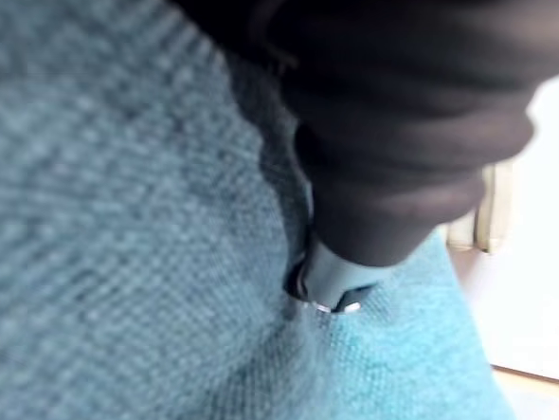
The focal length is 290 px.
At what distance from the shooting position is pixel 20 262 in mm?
41

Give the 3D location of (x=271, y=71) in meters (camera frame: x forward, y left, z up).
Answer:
(0.073, 0.002, 0.035)

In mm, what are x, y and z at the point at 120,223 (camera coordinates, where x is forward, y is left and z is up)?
(51, 29, -2)

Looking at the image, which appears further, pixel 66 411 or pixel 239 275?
pixel 239 275

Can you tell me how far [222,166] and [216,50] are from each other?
0.081ft

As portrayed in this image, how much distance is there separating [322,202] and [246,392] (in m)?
0.05

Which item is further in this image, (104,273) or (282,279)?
(282,279)

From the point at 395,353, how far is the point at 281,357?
48 mm

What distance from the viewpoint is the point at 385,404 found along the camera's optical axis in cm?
9.9

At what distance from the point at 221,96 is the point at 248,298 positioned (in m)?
0.05

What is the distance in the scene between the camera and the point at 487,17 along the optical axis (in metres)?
0.04

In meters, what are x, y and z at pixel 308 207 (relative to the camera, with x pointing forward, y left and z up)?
(0.093, -0.009, 0.001)

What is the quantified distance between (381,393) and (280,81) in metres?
0.11

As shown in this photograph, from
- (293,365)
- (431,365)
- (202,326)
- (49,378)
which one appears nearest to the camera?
(49,378)

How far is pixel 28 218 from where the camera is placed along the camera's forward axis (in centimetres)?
4.2

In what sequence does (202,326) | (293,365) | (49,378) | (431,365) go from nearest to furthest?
(49,378), (202,326), (293,365), (431,365)

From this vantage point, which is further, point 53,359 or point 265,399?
point 265,399

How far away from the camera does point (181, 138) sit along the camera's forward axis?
0.06m

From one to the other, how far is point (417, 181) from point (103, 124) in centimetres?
5.9

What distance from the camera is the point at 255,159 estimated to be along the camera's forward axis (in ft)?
0.25

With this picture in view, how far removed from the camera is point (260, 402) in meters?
0.07

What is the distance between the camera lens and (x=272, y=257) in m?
0.09

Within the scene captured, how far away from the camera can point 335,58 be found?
0.164ft
